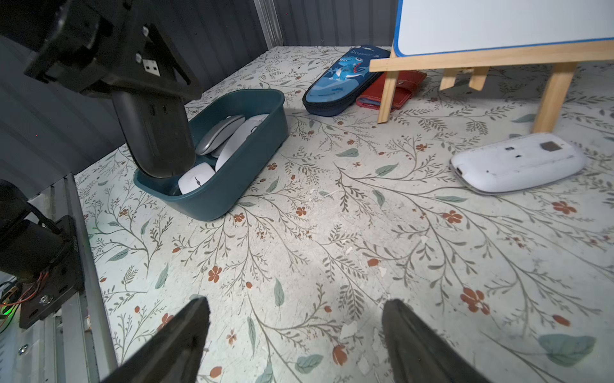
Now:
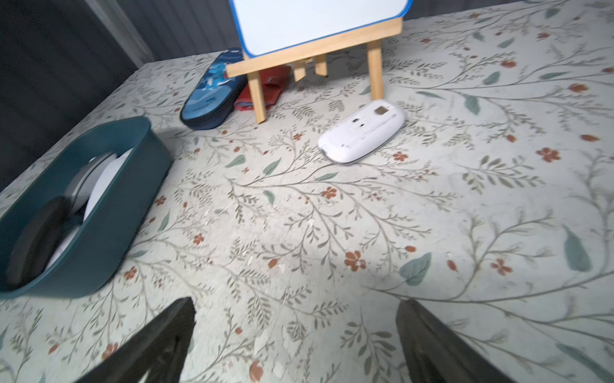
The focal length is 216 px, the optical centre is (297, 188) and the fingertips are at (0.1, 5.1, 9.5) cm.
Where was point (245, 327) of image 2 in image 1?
[334, 309]
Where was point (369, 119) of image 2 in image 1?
[530, 152]
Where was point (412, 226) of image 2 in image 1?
[569, 295]
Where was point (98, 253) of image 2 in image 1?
[223, 192]
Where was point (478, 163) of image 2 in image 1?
out of view
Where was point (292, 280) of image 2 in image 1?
[392, 288]
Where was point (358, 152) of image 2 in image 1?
[505, 184]
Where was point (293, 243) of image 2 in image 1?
[399, 252]
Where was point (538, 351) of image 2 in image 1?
out of view
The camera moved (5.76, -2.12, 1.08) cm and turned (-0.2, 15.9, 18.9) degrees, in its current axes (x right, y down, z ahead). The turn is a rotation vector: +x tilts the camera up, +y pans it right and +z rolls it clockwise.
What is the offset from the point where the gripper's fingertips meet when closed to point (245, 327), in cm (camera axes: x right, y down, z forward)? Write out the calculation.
In image 1: (334, 309)
Lens distortion: small
Corrected for the turn = (334, 309) rotated by (0.2, -15.9, -18.9) degrees = (311, 296)
Parallax in x = 311 - 245 = 66 px
Pixels from centre = 311 - 297 = 14 px
Depth = (focal length * move right - pixels from centre * move ahead) / parallax = (216 * 5.76 - 14 * 1.08) / 66 = (1244.16 - 15.12) / 66 = 1229.04 / 66 = 18.6 cm
Right of the camera ~ -4.5 cm
Down from the camera ~ 11.3 cm
Offset = (right, down, depth) - fingertips = (-4.5, 11.3, 18.6) - (0.1, 5.1, 9.5) = (-4.6, 6.2, 9.1) cm
Is that point where the fingertips would close? no
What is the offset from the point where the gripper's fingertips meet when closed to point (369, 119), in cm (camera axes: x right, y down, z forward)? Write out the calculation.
In image 1: (530, 152)
Lens distortion: small
Corrected for the turn = (530, 152) rotated by (0.2, -15.9, -18.9) degrees = (411, 108)
Parallax in x = 411 - 369 = 42 px
Pixels from centre = 411 - 297 = 114 px
Depth = (focal length * move right - pixels from centre * move ahead) / parallax = (216 * 5.76 - 114 * 1.08) / 42 = (1244.16 - 123.12) / 42 = 1121.04 / 42 = 26.7 cm
Right of the camera ~ 8.9 cm
Down from the camera ~ -7.9 cm
Offset = (right, down, depth) - fingertips = (8.9, -7.9, 26.7) - (0.1, 5.1, 9.5) = (8.8, -13.0, 17.2) cm
Is that point where the fingertips would close? no
